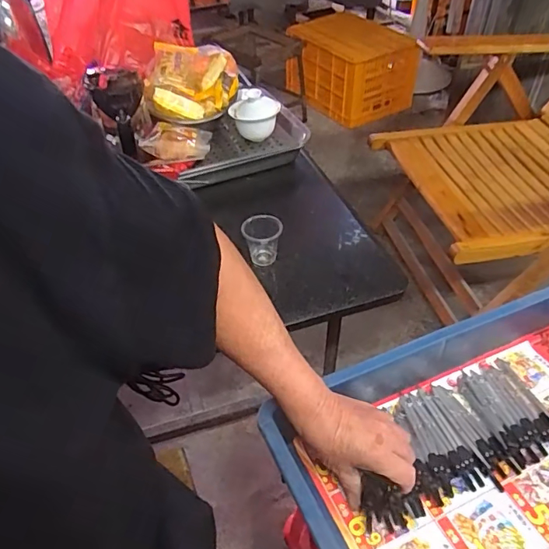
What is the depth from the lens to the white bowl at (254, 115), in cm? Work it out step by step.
Edge pixels: (231, 104), (273, 131)
Real size across the view ~ 8.4 cm
Size in pixels = sqrt((273 - 231)**2 + (131 - 104)**2) = 50 px
Focal length ~ 480 px
Distance = focal length * real size / size in pixels = 480 * 8.4 / 50 = 80.6 cm
